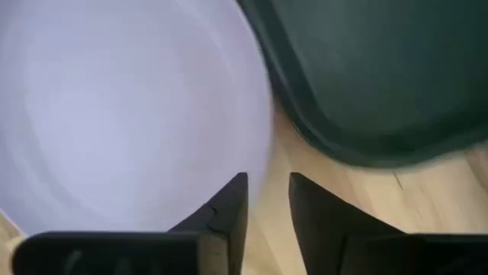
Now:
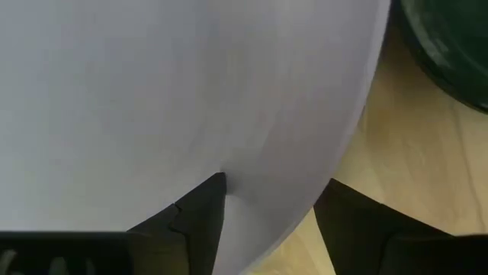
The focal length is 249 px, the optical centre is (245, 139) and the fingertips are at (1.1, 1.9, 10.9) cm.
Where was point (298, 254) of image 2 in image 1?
[264, 250]
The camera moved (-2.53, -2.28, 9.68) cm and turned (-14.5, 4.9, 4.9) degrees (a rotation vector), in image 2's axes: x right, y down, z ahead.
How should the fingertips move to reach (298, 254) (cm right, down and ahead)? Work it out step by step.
Match in image 1: (264, 250)
Lens distortion: small
Corrected for the turn = (264, 250) rotated by (14.5, -4.9, -4.9) degrees = (248, 180)
Disparity in y = 180 - 254 = -74 px
Pixels from centre = 180 - 139 = 41 px
Depth = (focal length * move down - pixels from centre * move ahead) / disparity = (249 * (-2.28) - 41 * 9.68) / (-74) = (-567.72 - 396.88) / (-74) = -964.6 / (-74) = 13.0 cm
Right of the camera = (x - centre x) * depth / focal length = (298 - 245) * 13.0 / 249 = 2.8 cm
Down from the camera = (y - centre y) * depth / focal length = (254 - 139) * 13.0 / 249 = 6.0 cm
Offset = (right, down, depth) - fingertips = (2.8, 6.0, 13.0) - (1.1, 1.9, 10.9) = (1.7, 4.1, 2.1) cm
Between the fingers? no
